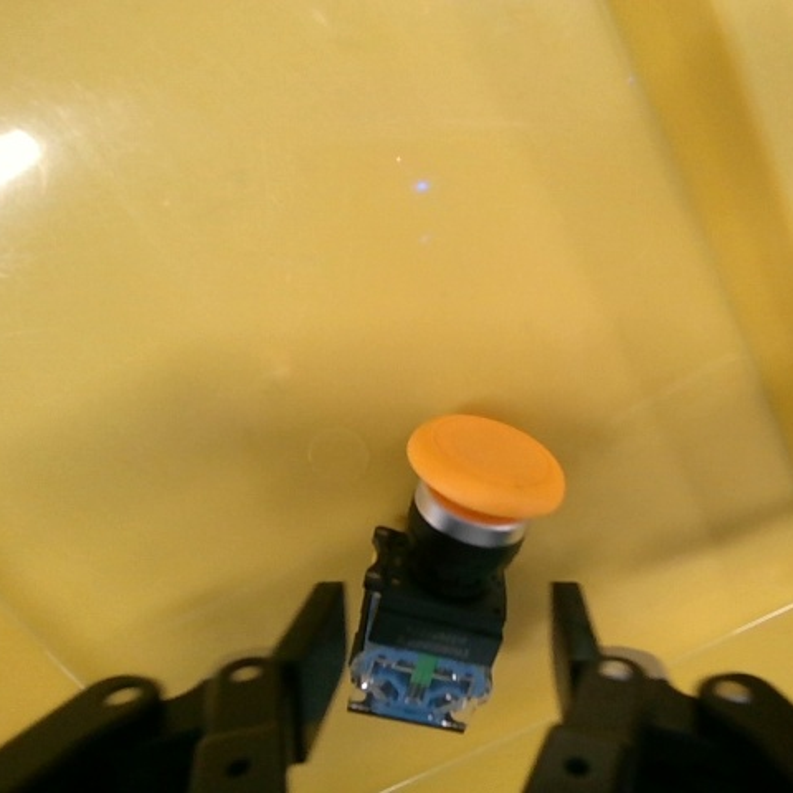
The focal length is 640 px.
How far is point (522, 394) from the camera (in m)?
0.170
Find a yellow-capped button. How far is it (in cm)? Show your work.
Location: (488, 470)
Edge pixels: (406, 449), (563, 488)
Span in the image = √((563 − 406)² + (488 − 449)²) = 162 px
True span ≈ 3.8 cm
Depth = focal length × true span ÷ span in the image = 640 × 3.8 ÷ 162 = 15.0 cm
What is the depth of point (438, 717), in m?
0.166
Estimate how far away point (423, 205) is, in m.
0.152
